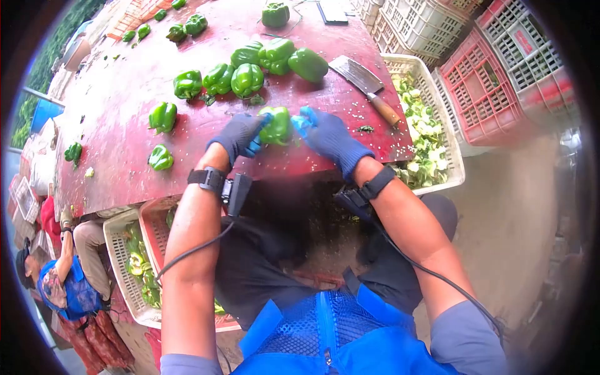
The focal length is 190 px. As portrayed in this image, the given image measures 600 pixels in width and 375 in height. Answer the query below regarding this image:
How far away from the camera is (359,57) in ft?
1.436

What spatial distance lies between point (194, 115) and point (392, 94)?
55.3 cm

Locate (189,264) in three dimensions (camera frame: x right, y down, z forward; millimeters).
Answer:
(-142, 97, 213)

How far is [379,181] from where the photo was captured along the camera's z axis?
10.97 inches

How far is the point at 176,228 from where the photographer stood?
22.3 cm

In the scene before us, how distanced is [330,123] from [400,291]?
0.359m

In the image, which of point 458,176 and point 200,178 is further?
point 458,176

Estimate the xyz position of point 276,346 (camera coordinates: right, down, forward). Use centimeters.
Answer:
(-2.9, 22.0, 20.5)

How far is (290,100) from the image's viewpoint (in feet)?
1.449

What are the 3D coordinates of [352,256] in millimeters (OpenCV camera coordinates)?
(234, 273, 749)

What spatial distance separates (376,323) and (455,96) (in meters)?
0.740

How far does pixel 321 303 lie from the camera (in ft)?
0.961

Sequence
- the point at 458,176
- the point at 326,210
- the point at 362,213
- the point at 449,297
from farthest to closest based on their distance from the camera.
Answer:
the point at 326,210 → the point at 458,176 → the point at 362,213 → the point at 449,297

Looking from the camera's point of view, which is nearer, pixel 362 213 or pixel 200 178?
pixel 200 178

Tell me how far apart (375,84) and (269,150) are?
13.10 inches

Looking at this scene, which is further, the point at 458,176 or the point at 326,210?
the point at 326,210

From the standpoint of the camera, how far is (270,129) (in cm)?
38.4

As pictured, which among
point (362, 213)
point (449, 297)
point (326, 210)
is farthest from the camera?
point (326, 210)

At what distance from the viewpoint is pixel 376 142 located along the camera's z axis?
16.56 inches

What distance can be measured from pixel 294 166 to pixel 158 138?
431 mm

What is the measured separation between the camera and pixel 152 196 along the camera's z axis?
1.456ft

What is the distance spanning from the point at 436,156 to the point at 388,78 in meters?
0.311

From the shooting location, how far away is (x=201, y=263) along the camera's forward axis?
0.224 meters
